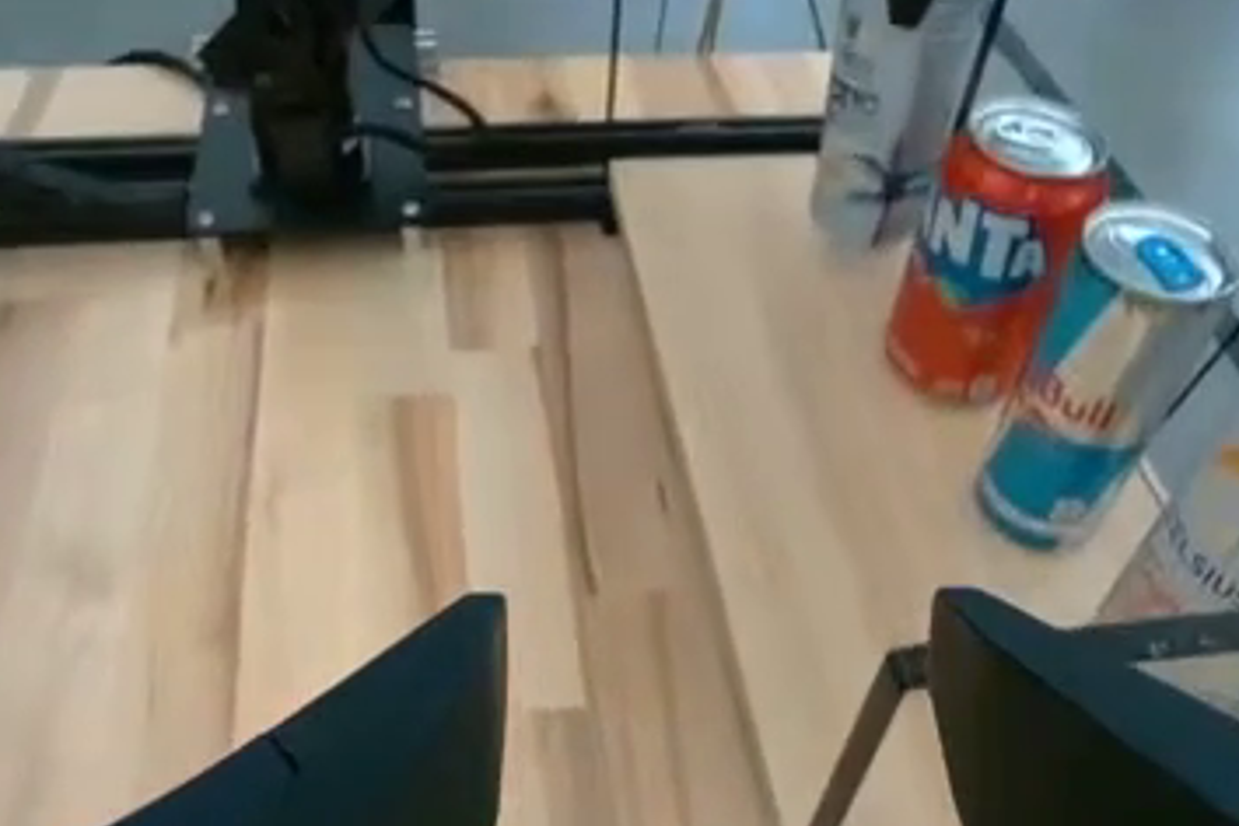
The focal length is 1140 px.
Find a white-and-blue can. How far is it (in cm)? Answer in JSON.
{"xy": [1149, 285], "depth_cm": 36.4}
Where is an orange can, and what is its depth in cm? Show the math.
Position in the image: (1027, 162)
Endpoints: (924, 389), (1060, 105)
Span in the image = √((1060 − 924)² + (389 − 105)²) = 315 px
Actual span ≈ 12.9 cm
Distance = focal length × actual span / span in the image = 1140 × 12.9 / 315 = 46.7 cm
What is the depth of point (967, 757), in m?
0.096
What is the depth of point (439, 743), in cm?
8.0
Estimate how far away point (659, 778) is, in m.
0.429
